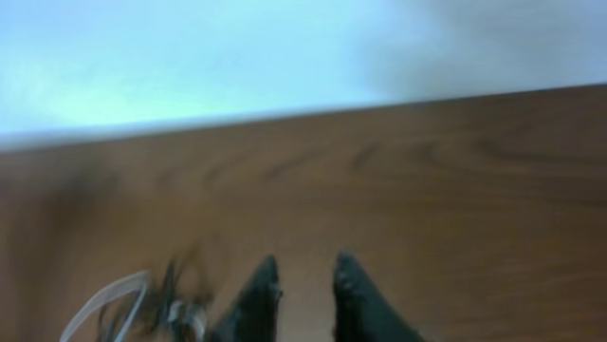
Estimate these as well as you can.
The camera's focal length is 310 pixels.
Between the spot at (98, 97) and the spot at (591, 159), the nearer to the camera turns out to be the spot at (591, 159).
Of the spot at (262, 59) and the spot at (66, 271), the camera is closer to the spot at (262, 59).
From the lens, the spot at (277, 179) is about 18.4 in away.
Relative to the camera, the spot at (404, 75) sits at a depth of 15.9 in.
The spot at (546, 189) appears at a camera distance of 14.2 in.
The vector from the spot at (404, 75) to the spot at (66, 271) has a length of 24.6 in.
